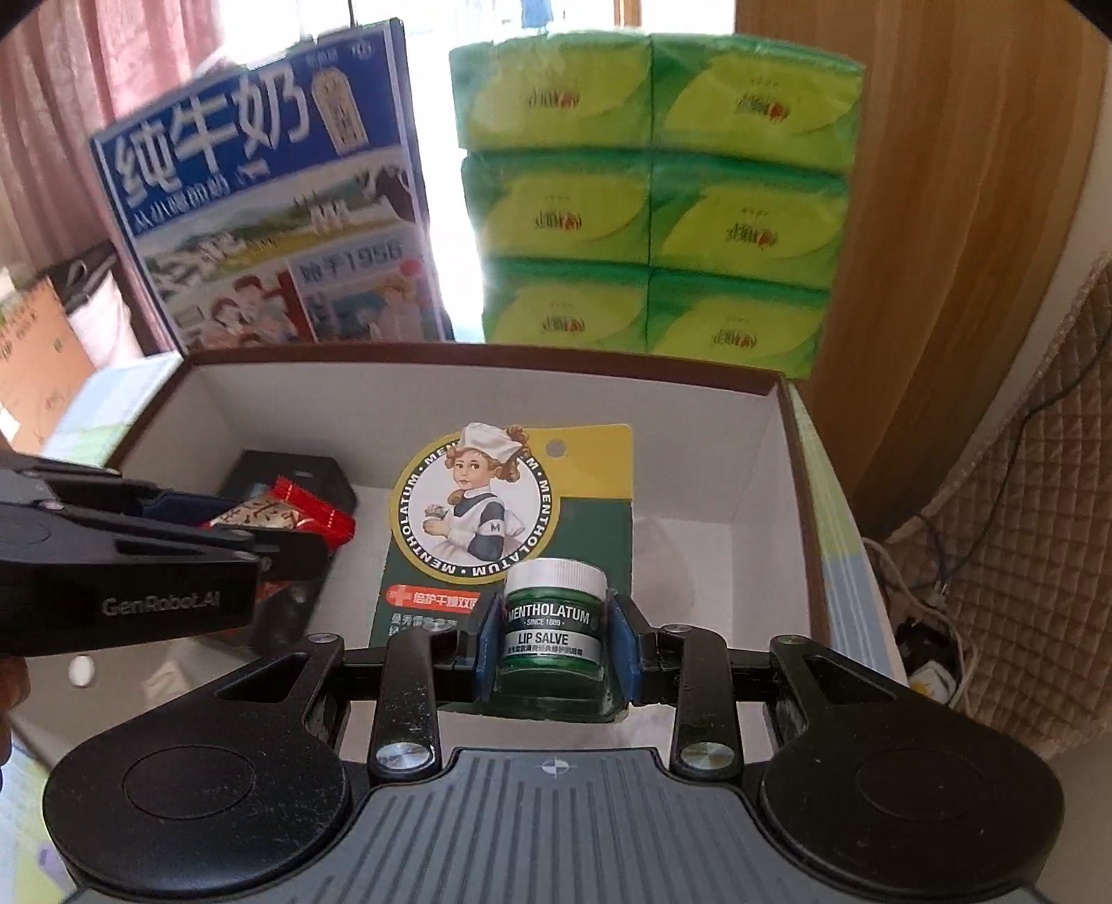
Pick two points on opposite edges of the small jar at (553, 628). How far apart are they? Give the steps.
Real span ≈ 3.6 cm
Opposite edges: (550, 696), (558, 559)
Apparent span = √((558 - 550)² + (696 - 559)²) = 137 px
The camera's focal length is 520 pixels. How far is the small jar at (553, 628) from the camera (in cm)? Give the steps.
Depth = focal length · real span / apparent span = 520 · 3.6 / 137 = 13.7 cm
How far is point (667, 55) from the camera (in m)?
0.225
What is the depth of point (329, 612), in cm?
27.3
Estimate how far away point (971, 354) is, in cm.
50.2
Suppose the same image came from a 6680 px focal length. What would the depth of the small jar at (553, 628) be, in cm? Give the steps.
Depth = focal length · real span / apparent span = 6680 · 3.6 / 137 = 175.5 cm
